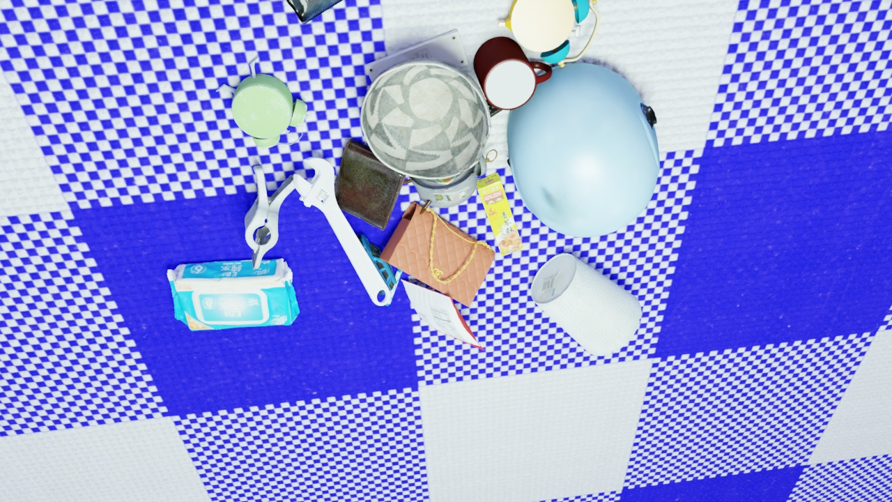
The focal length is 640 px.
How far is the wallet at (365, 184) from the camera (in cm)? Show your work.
Endpoints: (369, 148), (344, 211)
True size ≈ 10.3 cm
Size in pixels = √((369 - 344)² + (211 - 148)²) = 68 px
Distance from the camera = focal length × true size / size in pixels = 640 × 10.3 / 68 = 96.9 cm
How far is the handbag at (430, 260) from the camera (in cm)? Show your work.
Endpoints: (394, 229), (485, 279)
True size ≈ 17.1 cm
Size in pixels = √((485 - 394)² + (279 - 229)²) = 104 px
Distance from the camera = focal length × true size / size in pixels = 640 × 17.1 / 104 = 105.2 cm
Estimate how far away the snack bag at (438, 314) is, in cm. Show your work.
Endpoints: (402, 281), (483, 350)
True size ≈ 18.8 cm
Size in pixels = √((483 - 402)² + (350 - 281)²) = 106 px
Distance from the camera = focal length × true size / size in pixels = 640 × 18.8 / 106 = 113.5 cm
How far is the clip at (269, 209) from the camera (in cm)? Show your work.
Endpoints: (259, 165), (254, 268)
True size ≈ 15.4 cm
Size in pixels = √((259 - 254)² + (268 - 165)²) = 103 px
Distance from the camera = focal length × true size / size in pixels = 640 × 15.4 / 103 = 95.7 cm
